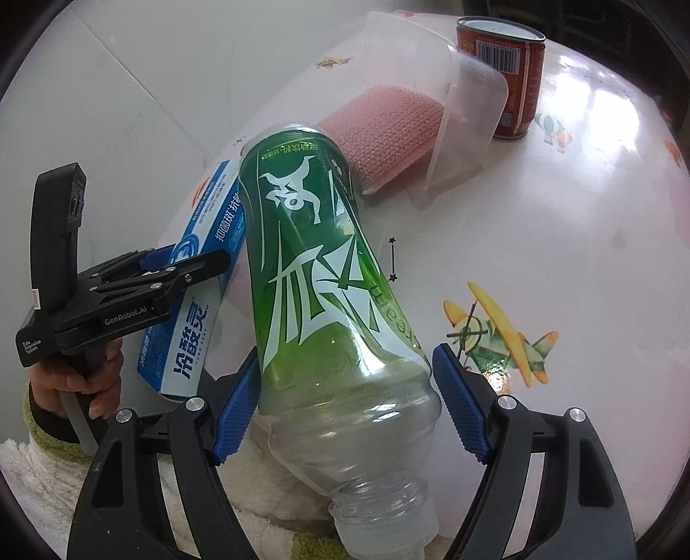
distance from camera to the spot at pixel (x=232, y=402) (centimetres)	7.4
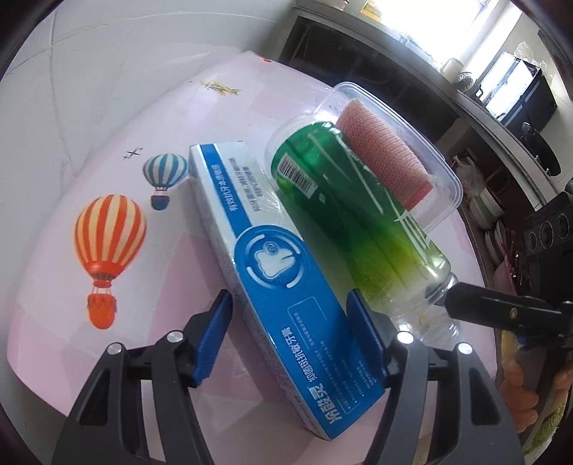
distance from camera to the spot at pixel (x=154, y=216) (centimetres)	13.7
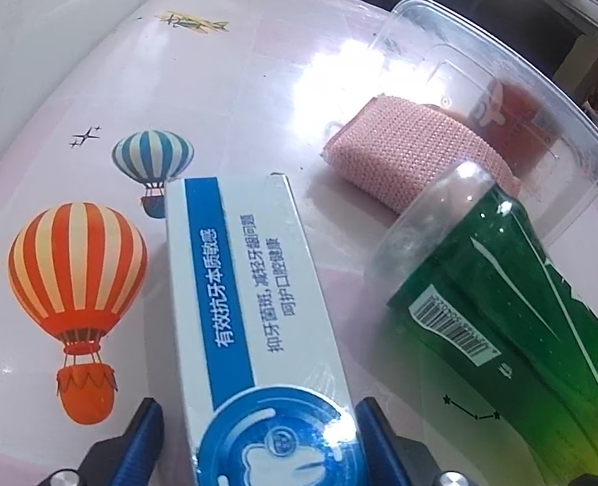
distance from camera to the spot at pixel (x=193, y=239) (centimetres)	11.7
